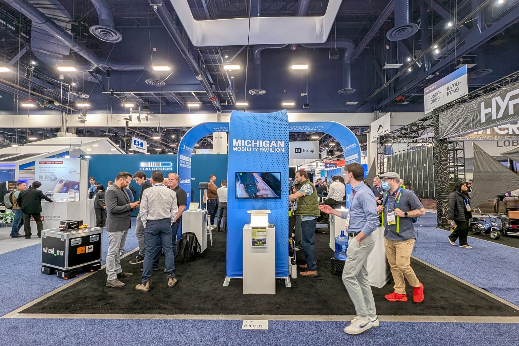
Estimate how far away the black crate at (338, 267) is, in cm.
405.9
